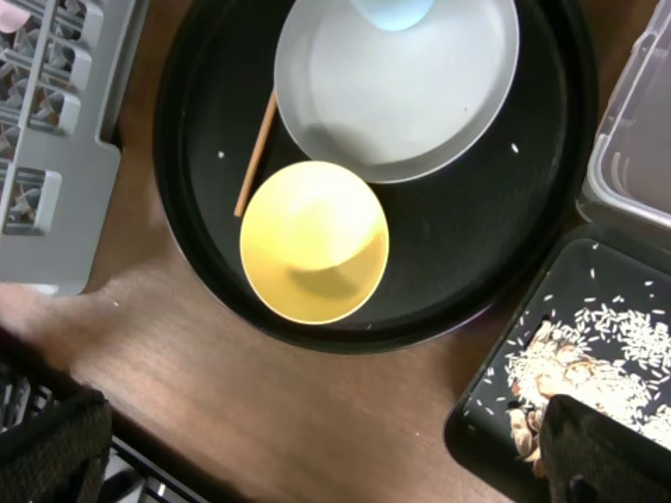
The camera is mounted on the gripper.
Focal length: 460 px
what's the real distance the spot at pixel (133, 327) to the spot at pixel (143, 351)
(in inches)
The distance of the spot at pixel (133, 327) from the spot at pixel (143, 351) is about 1.0 in.
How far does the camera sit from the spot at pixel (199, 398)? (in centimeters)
From the viewpoint of this photo, the spot at pixel (199, 398) is 43.2 cm away.
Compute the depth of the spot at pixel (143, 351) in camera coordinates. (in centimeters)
The spot at pixel (143, 351) lies at roughly 45.5 cm from the camera.
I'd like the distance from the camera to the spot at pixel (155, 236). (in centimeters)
The camera is separated from the spot at pixel (155, 236) by 44.7 cm.
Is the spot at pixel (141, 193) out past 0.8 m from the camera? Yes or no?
no
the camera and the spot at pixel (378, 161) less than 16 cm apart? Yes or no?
no
